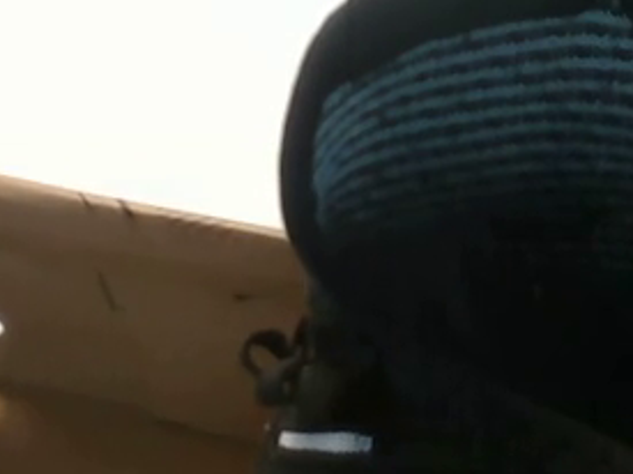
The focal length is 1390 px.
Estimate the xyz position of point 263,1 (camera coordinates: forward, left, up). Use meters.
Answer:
(0.685, 0.026, 0.115)

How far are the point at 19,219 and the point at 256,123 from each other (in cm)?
19.5

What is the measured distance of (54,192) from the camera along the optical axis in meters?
0.441

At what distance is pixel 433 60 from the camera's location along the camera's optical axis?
0.550ft

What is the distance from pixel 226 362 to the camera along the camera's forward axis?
47.9 centimetres

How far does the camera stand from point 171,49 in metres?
0.669

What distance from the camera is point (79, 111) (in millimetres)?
647

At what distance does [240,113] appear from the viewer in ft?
2.091

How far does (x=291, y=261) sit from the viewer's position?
424 millimetres

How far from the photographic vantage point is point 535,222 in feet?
0.595

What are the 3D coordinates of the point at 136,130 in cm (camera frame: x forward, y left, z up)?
(63.6, 8.1, 4.8)

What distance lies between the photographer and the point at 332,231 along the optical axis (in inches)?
7.18

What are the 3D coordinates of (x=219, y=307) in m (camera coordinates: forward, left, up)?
(0.455, 0.031, -0.023)

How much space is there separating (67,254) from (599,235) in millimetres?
308
